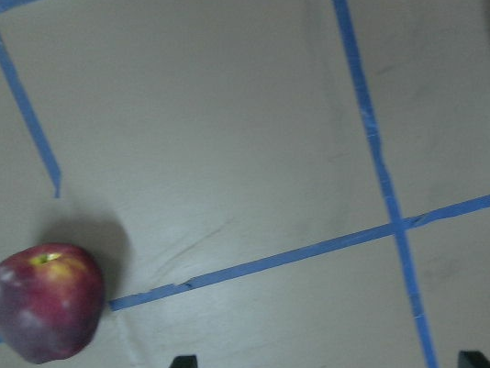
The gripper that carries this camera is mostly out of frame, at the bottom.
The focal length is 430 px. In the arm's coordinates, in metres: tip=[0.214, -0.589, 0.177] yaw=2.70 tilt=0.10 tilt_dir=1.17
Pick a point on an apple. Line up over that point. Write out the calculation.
Apple: pixel (50, 283)
Spot straight below the gripper: (308, 236)
Error right in the picture ≈ -0.186 m
Error up in the picture ≈ -0.018 m
Picture right, in the arm's axes = (cos(yaw), sin(yaw)) = (cos(2.70), sin(2.70)) = (-0.904, 0.427)
Picture up, in the arm's axes = (-sin(yaw), cos(yaw)) = (-0.427, -0.904)
Move = error right · picture right + error up · picture up = -0.186 · (-0.904, 0.427) + (-0.018) · (-0.427, -0.904) = (0.176, -0.063) m
Goal = tip + move = (0.214, -0.589) + (0.176, -0.063) = (0.390, -0.652) m
Distance to move = √(0.176² + (-0.063)²) = 0.187 m
Lined up to begin with (within 0.02 m)? 0.187 ≥ 0.02, so no
